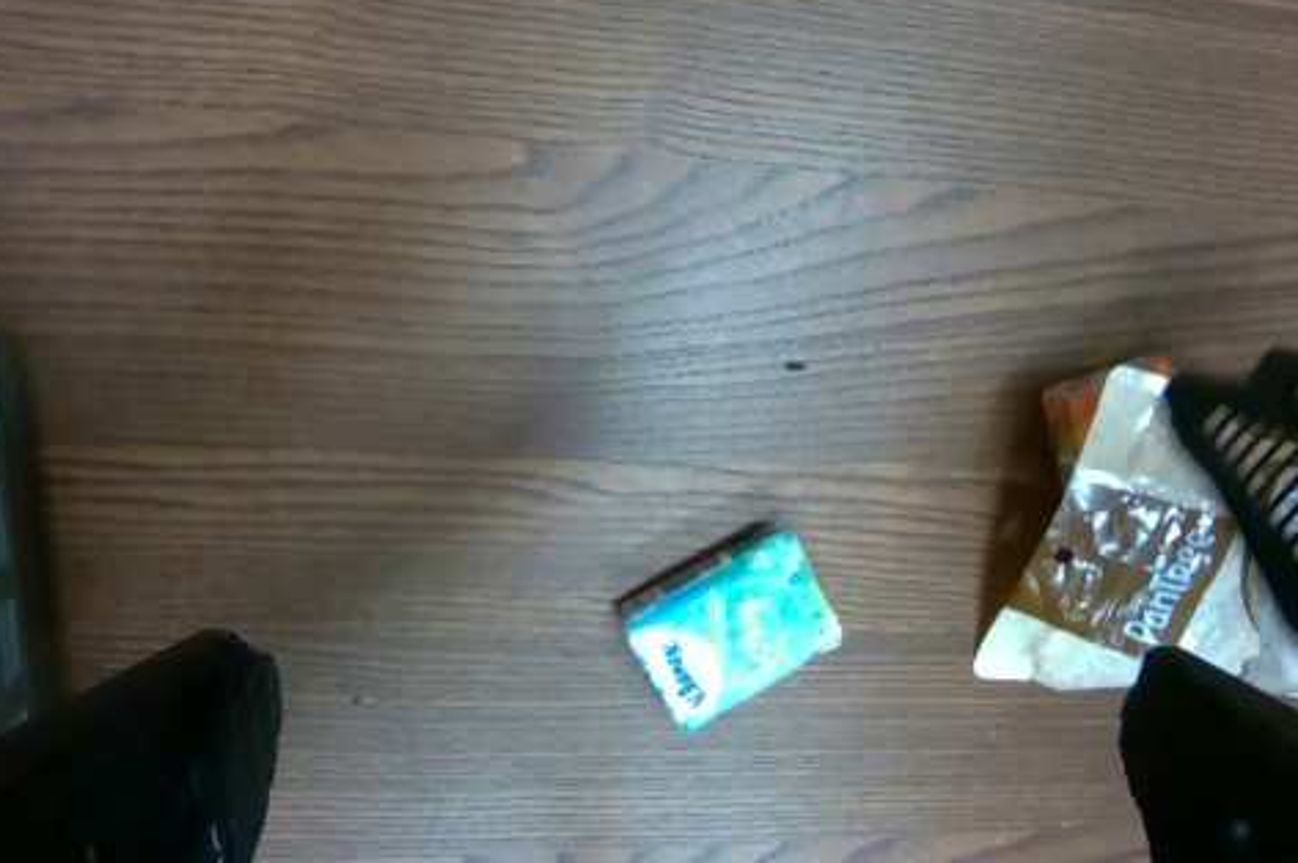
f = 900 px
What's the actual width across the teal packet? Give it in inches. Digits only.
2.9

Camera distance of the teal packet? Give it in inches. Digits only.
13.4

